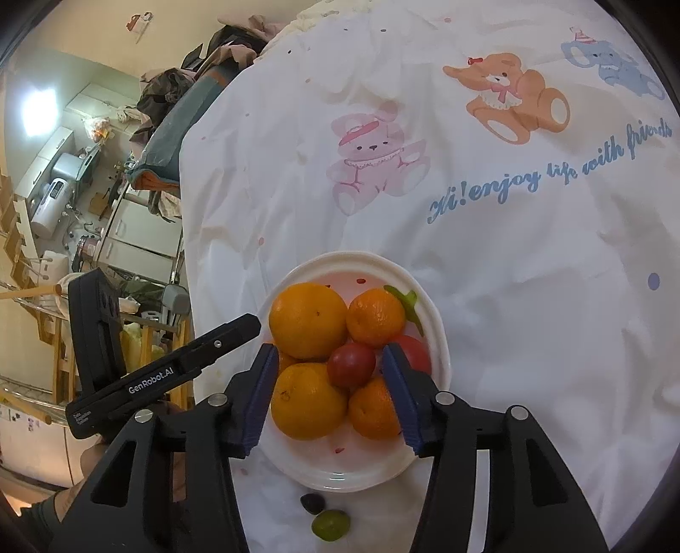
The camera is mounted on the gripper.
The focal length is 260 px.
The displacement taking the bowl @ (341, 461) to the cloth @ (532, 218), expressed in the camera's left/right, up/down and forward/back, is 12 centimetres to the right, 18 centimetres up and 5 centimetres back.
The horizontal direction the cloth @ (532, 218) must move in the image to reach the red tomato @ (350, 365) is left.
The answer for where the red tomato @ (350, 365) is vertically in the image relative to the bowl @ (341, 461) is up.
